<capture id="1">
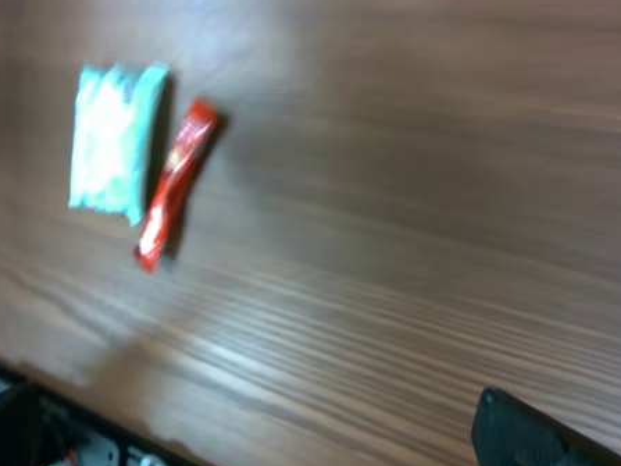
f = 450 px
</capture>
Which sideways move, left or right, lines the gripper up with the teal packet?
left
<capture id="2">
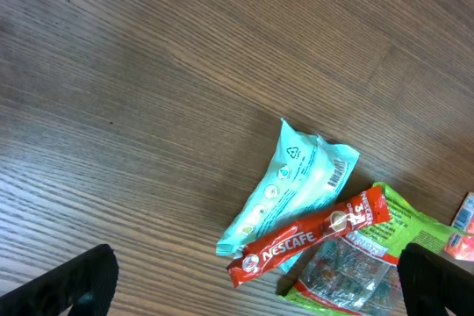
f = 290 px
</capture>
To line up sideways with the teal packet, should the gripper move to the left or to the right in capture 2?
right
